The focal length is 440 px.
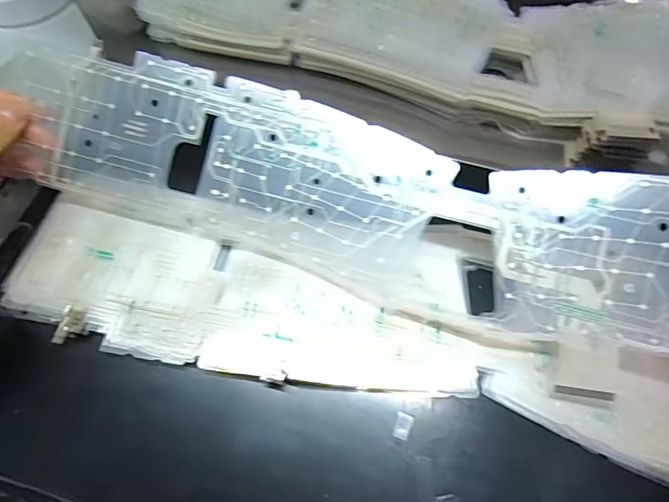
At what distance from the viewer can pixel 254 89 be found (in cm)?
29.2

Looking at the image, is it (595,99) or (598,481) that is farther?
(595,99)

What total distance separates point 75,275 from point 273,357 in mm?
141

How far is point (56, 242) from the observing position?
0.303 metres

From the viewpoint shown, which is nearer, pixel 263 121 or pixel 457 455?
pixel 457 455

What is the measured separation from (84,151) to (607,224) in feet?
1.085

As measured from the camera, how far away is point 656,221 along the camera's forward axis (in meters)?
0.247

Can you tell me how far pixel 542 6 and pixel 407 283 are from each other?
27.6 cm

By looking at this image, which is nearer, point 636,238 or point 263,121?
point 636,238

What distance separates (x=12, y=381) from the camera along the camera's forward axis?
26.6cm

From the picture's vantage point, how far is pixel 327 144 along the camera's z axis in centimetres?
28.8

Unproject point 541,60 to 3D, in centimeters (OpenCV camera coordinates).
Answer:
(16.6, -15.3, 35.0)

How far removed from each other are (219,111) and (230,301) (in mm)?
124

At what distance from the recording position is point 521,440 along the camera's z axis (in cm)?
26.1

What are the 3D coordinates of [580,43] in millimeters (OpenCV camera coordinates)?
(200, -169, 355)

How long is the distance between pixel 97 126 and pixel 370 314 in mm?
216

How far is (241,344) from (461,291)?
14.7cm

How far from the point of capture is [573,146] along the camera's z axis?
0.348 metres

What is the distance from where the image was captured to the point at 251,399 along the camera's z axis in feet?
0.880

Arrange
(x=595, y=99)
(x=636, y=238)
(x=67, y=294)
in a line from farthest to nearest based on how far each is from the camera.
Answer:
1. (x=595, y=99)
2. (x=67, y=294)
3. (x=636, y=238)

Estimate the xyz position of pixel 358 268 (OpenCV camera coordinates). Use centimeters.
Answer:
(1.6, 1.1, 28.5)

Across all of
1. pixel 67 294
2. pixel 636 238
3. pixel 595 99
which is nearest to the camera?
pixel 636 238

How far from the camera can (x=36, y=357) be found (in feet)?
0.894
